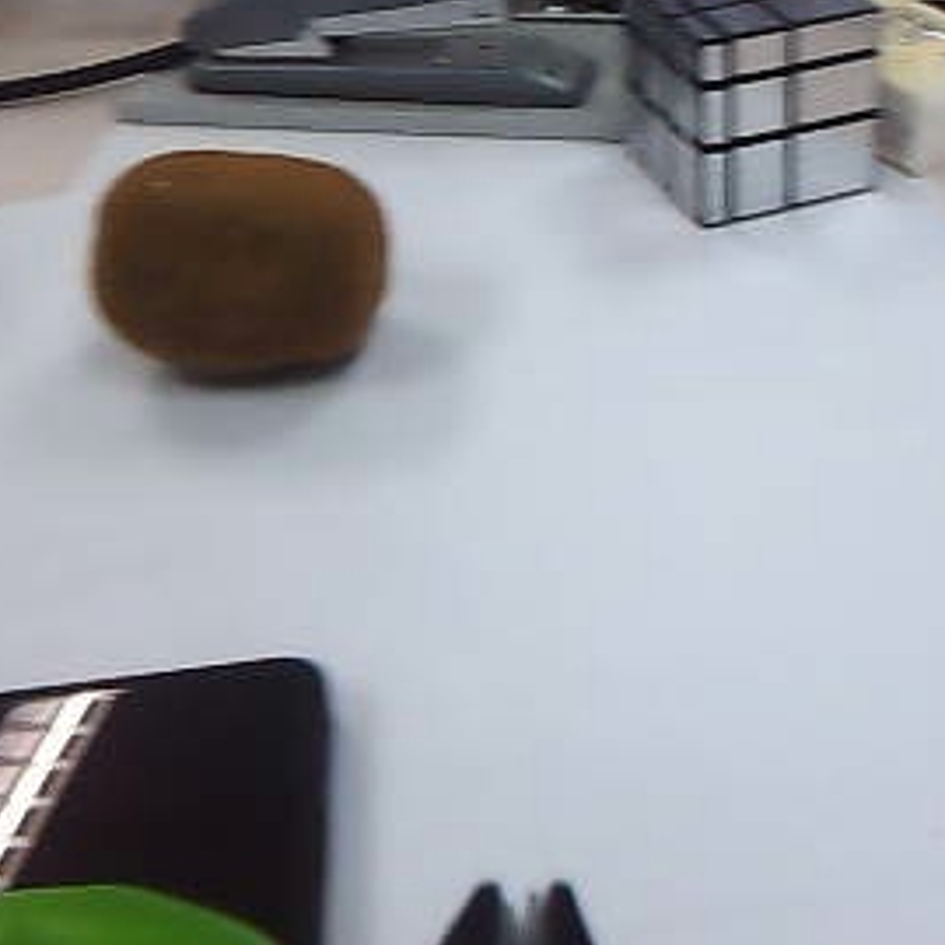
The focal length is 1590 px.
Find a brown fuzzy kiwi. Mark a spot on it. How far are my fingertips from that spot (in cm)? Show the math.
Where the fingertips would meet: at (519, 905), depth ≈ 9.6 cm
Brown fuzzy kiwi: at (236, 267), depth ≈ 36.7 cm
Ahead = object depth - fingertip depth = 36.7 - 9.6 = 27.1 cm
Right of the fingertips ≈ -9.1 cm
Down from the fingertips ≈ -4.1 cm
Straight-line distance = √(ahead² + right² + down²) = √(27.1² + (-9.1)² + (-4.1)²) = 28.9 cm
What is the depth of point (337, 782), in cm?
28.4
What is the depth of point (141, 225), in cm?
36.9
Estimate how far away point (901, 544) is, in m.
0.335
